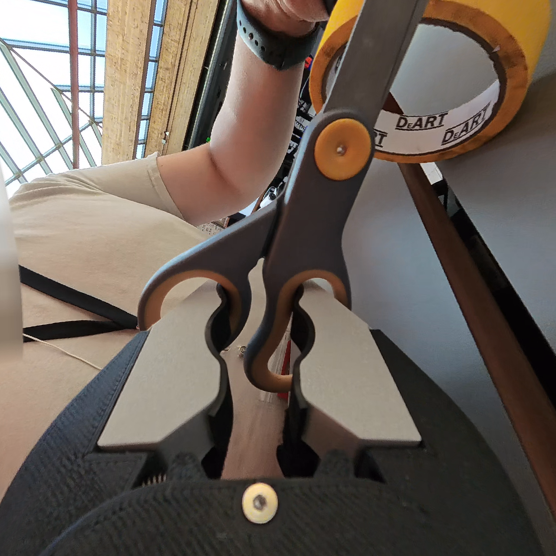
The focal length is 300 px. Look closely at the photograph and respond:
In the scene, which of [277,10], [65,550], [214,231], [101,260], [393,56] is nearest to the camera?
[65,550]

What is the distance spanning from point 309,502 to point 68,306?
32.5 cm

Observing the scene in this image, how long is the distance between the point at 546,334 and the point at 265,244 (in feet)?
0.315

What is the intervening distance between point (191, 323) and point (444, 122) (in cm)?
18.2

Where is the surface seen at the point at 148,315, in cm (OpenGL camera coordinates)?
(-5.1, -1.5, -11.3)

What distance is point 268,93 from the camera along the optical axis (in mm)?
294

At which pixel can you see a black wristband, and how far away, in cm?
(275,43), 24.5 cm

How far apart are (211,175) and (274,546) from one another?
1.352 ft

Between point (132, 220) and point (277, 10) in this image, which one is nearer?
point (277, 10)

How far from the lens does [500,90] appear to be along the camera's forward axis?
136 millimetres

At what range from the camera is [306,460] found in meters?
0.186

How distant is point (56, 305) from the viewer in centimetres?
28.7

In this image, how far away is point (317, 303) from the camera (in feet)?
0.351

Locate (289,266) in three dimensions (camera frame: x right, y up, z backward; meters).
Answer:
(0.003, 0.004, -0.108)

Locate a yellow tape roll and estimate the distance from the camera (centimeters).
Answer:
(487, 36), 11.9 centimeters

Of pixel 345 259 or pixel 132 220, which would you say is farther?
pixel 132 220

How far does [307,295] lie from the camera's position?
0.365ft

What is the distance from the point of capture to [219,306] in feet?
0.340

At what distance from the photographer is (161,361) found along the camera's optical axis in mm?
81
